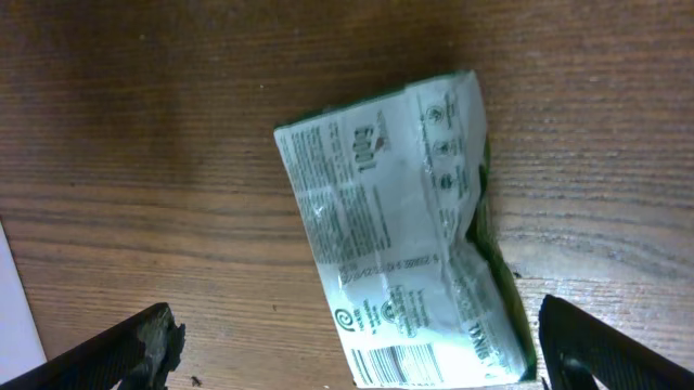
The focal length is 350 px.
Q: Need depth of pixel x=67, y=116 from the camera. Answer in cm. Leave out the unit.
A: 14
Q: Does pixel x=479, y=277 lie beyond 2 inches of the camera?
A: yes
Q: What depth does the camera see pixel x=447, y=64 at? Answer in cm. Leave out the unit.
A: 11
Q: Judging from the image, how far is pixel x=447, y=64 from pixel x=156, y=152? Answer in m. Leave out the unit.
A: 0.11
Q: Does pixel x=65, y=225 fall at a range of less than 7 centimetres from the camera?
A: no
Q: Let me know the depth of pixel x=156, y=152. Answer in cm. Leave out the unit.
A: 13
